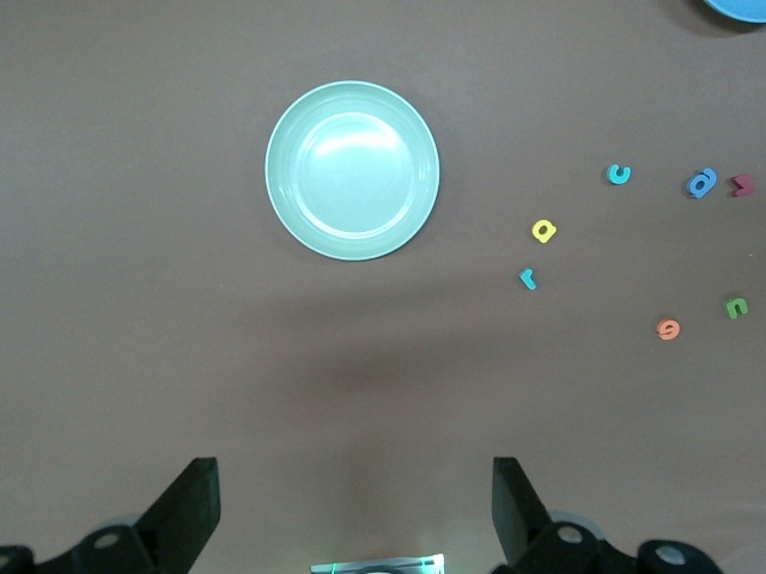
the green plate_width:
0.197 meters
the green plate depth from viewpoint:
0.539 meters
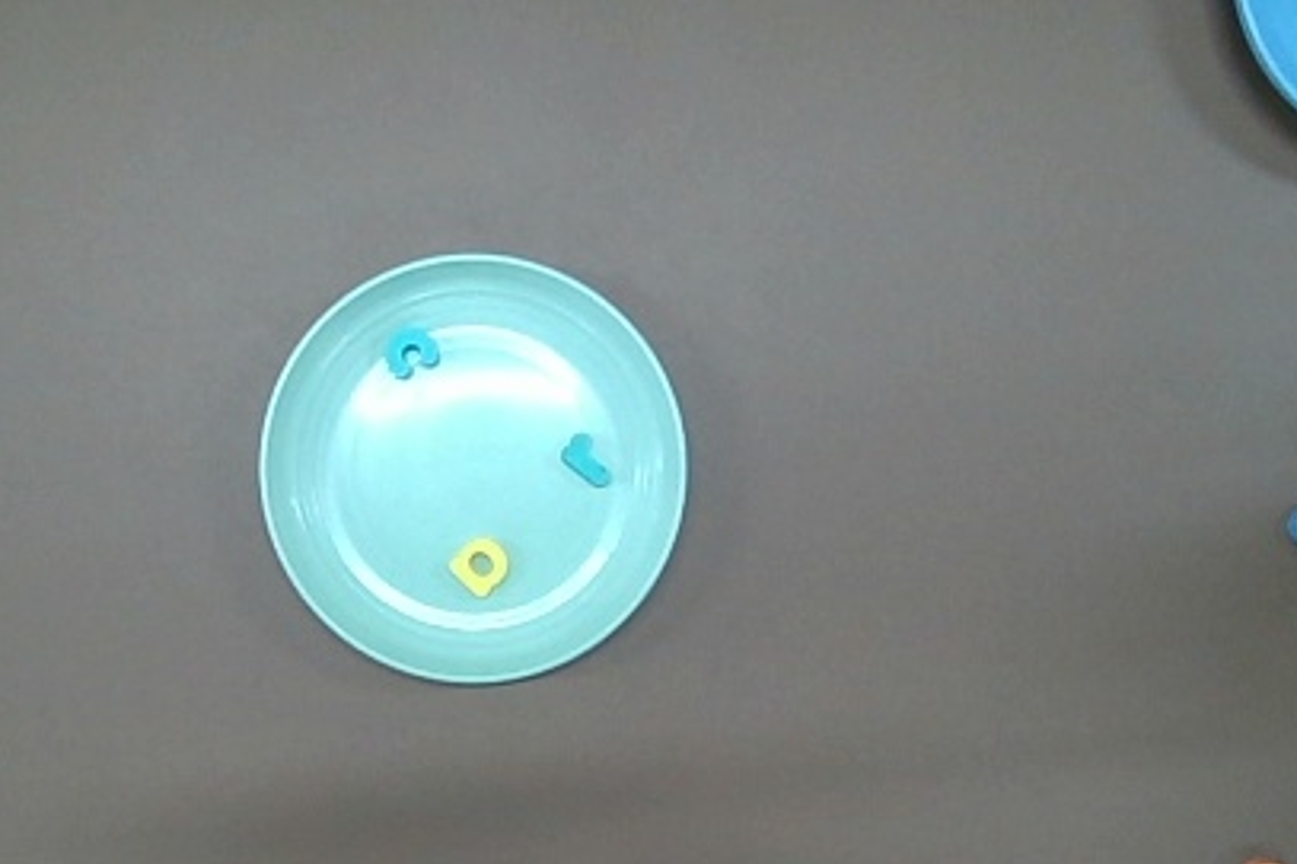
the green plate depth from viewpoint:
0.586 meters
